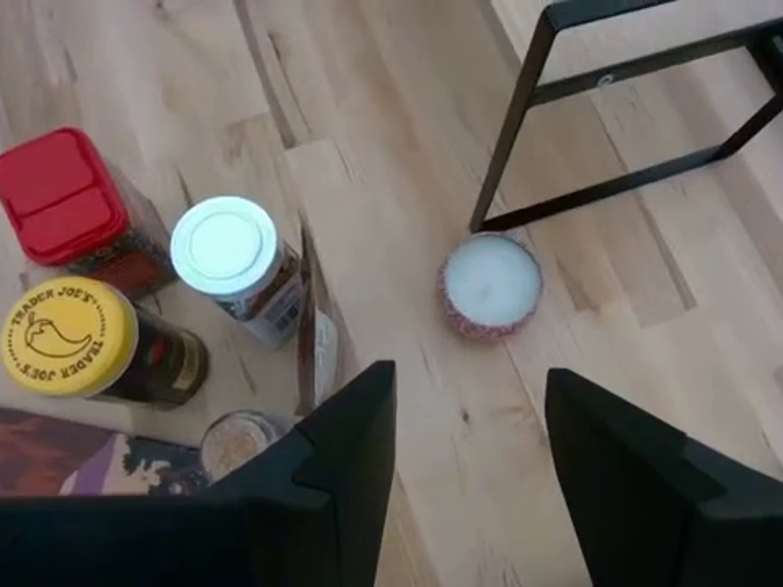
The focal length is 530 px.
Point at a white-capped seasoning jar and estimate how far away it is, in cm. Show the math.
Pixel: (235, 261)
Edge pixels: (217, 302), (274, 228)
Span in pixels = sqrt((274 - 217)^2 + (302 - 228)^2) = 93 px
Actual span ≈ 3.9 cm
Depth = focal length * actual span / span in pixels = 530 * 3.9 / 93 = 22.2 cm
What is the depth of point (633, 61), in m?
0.213
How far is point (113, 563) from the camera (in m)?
0.036
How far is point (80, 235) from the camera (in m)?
0.245
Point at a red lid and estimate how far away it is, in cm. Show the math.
Pixel: (54, 186)
Edge pixels: (10, 219), (108, 174)
Span in pixels = sqrt((108 - 10)^2 + (219 - 174)^2) = 108 px
Actual span ≈ 4.8 cm
Depth = focal length * actual span / span in pixels = 530 * 4.8 / 108 = 23.6 cm
